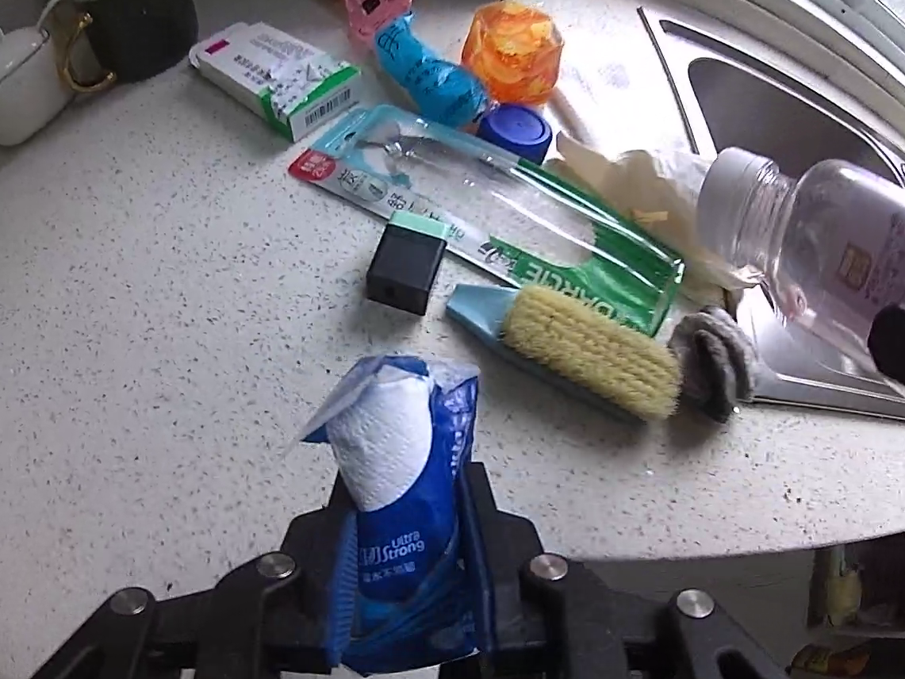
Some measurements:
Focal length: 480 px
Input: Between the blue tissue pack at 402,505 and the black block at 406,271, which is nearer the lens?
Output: Going with the blue tissue pack.
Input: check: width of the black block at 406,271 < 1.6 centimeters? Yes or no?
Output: No
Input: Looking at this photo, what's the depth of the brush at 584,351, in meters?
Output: Around 0.203 meters.
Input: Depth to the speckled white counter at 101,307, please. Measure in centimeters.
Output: Looks like 22.4 centimeters.
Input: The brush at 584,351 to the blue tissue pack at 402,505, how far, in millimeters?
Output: ~140 millimeters
